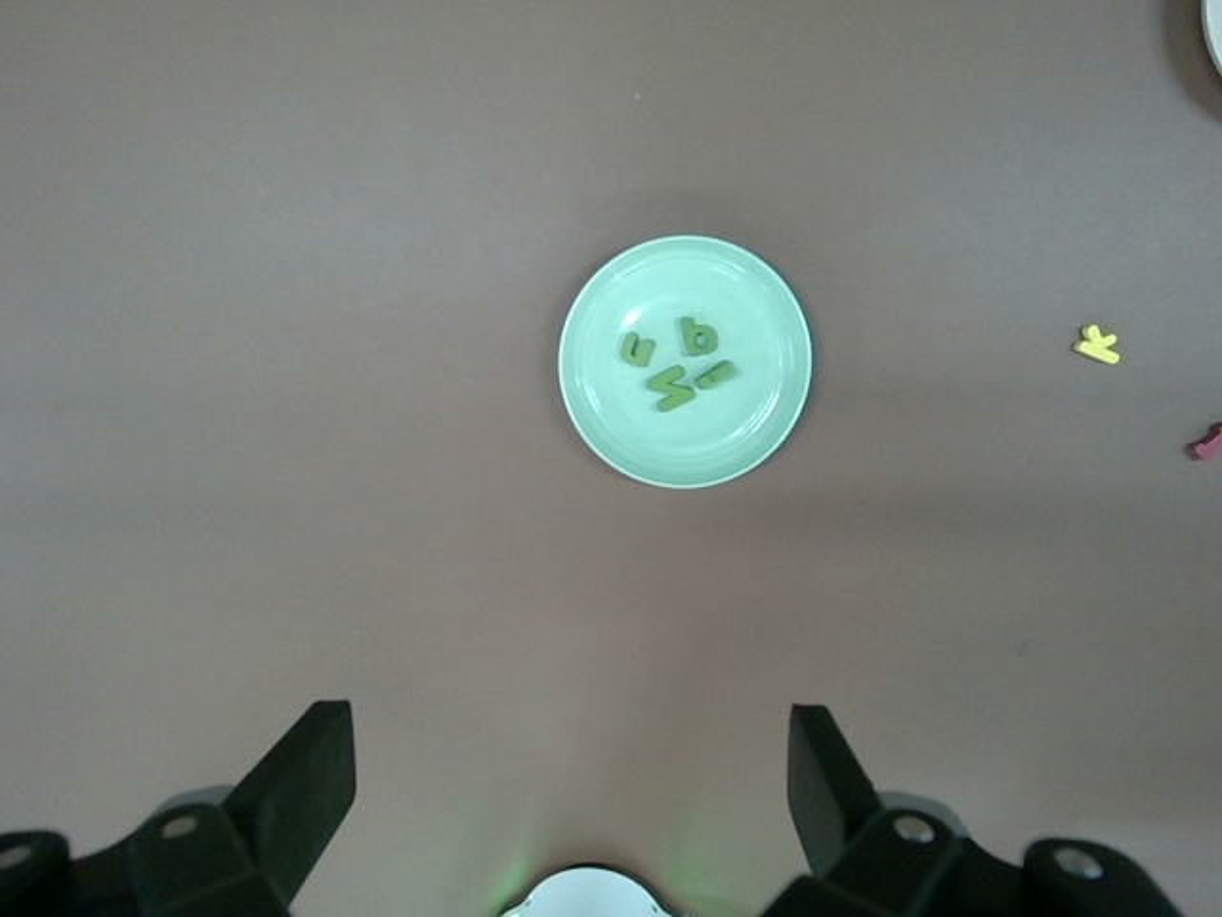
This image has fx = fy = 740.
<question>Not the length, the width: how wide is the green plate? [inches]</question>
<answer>7.8</answer>
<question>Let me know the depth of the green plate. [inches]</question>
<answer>23.8</answer>
